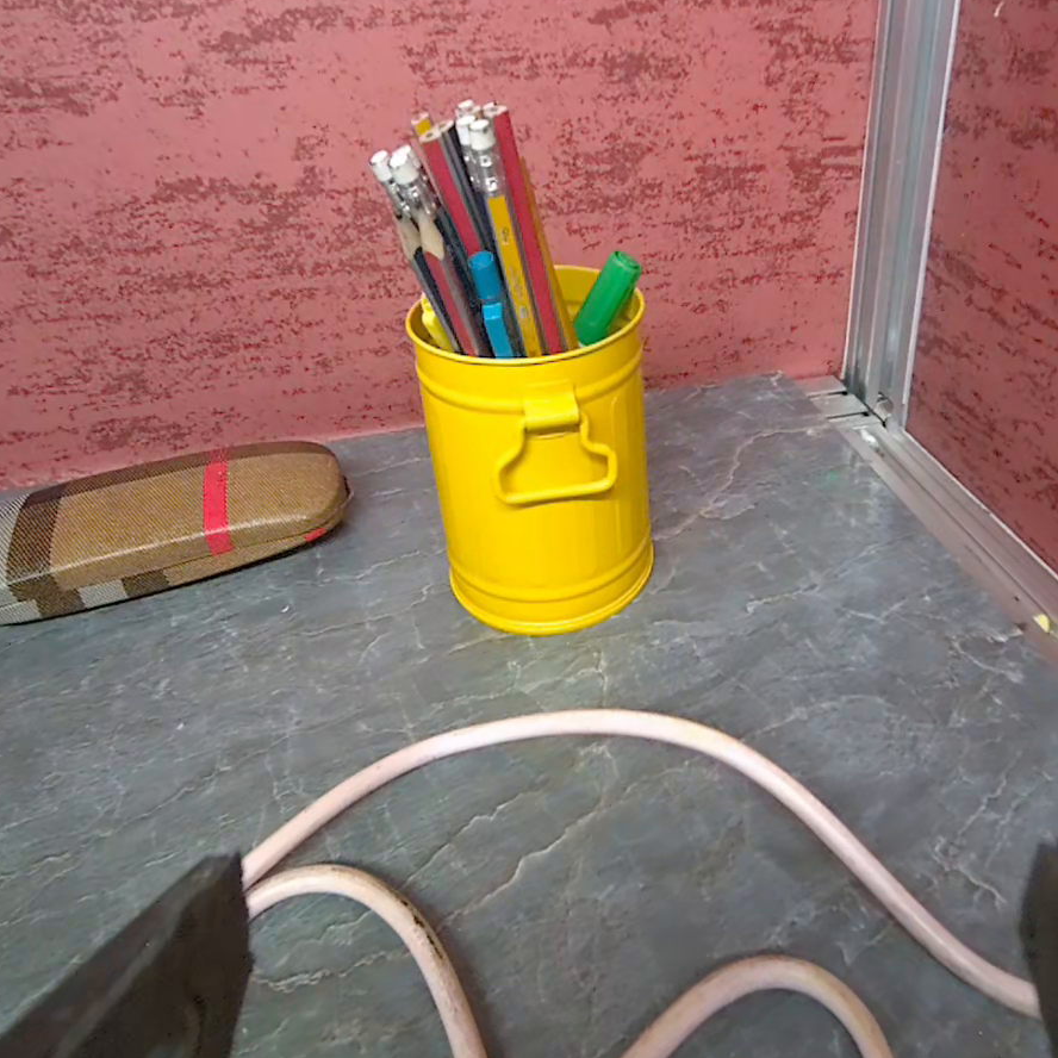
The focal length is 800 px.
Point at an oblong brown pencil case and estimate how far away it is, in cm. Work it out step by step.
Position in the image: (111, 537)
Opposite edges: (132, 466), (163, 589)
Span in pixels = √((163 − 132)² + (589 − 466)²) = 127 px
Actual span ≈ 5.6 cm
Distance from the camera = focal length × actual span ÷ span in pixels = 800 × 5.6 ÷ 127 = 35.3 cm
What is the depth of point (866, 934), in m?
0.223
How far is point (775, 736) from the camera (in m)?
0.281
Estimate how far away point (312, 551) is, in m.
0.383
